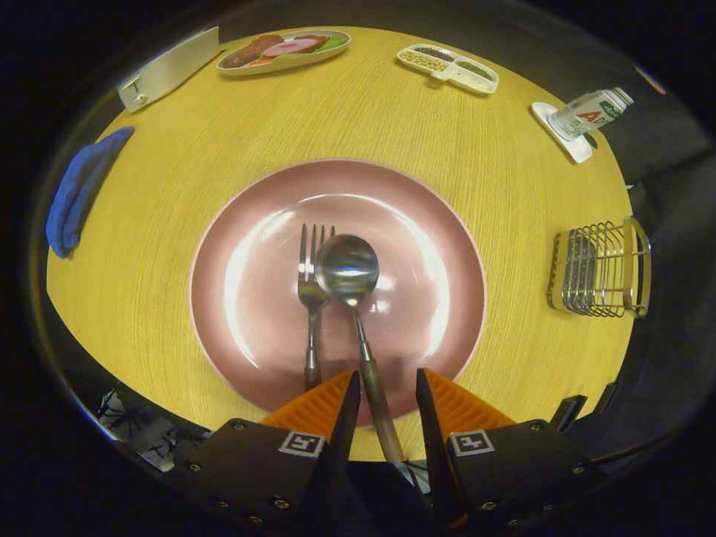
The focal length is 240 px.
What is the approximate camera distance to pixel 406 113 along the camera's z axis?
21.4cm

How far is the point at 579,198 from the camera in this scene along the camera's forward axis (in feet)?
0.77

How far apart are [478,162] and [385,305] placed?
0.646ft

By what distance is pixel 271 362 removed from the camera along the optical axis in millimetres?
163

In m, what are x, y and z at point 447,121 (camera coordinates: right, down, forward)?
(0.094, -0.196, 0.219)

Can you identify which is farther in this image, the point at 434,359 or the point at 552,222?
the point at 552,222

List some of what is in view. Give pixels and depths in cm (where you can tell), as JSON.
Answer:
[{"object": "silver wire cutlery holder", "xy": [599, 270]}, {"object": "white coaster", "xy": [576, 149], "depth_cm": 24.5}, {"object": "brown handle", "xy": [377, 401], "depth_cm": 13.4}, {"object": "steel fork", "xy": [311, 288], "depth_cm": 16.9}, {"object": "large round pink glazed plate", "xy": [424, 224], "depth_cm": 18.1}, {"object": "crumpled blue cloth", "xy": [78, 192]}]

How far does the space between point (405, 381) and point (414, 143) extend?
0.25 metres

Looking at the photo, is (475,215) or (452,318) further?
(475,215)

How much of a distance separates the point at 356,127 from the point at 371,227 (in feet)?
0.42

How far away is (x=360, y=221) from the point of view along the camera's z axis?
0.18 metres

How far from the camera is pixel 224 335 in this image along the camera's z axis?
0.15 meters

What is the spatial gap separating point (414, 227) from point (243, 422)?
0.18 meters

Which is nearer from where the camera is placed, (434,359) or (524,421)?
(434,359)

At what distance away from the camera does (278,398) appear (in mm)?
148

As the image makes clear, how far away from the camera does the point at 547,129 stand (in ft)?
0.80

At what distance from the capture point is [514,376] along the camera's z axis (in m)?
0.20

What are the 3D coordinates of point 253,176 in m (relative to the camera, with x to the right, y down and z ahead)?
(-0.093, -0.091, 0.186)
